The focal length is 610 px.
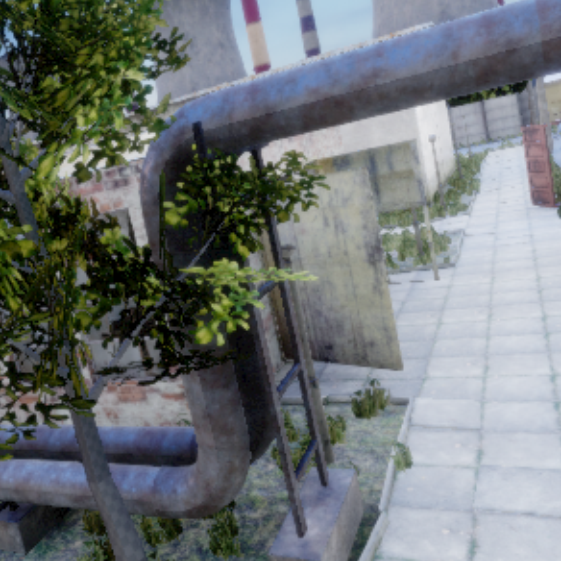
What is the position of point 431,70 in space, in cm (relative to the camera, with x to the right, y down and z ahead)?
(111, -163, 502)

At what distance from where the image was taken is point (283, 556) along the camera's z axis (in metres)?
6.66

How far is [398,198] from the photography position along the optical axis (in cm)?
1754

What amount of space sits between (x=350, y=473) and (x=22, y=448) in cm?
498

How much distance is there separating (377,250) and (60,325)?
309 inches

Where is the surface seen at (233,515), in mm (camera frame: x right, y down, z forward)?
(-662, 3019, 8003)

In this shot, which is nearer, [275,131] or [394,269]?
[275,131]

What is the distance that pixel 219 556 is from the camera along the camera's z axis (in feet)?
25.3

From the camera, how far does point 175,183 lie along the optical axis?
6.00 m

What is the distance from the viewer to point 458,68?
4978 millimetres

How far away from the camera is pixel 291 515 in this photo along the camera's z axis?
732cm

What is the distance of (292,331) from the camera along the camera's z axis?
7.37m

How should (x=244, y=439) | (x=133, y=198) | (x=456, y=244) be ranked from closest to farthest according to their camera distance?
(x=244, y=439)
(x=133, y=198)
(x=456, y=244)

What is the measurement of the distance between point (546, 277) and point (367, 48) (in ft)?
42.3

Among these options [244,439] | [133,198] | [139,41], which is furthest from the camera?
[133,198]

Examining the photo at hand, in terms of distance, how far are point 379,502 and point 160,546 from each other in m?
2.91

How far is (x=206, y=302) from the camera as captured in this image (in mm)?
4925

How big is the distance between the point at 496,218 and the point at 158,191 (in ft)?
70.0

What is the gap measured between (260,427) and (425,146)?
26.2 metres

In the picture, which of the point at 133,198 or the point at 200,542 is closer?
the point at 200,542

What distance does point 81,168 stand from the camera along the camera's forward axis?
5.83 metres

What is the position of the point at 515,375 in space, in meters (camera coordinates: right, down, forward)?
(3.85, 1.60, 11.50)

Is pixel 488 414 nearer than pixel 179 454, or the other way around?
pixel 179 454
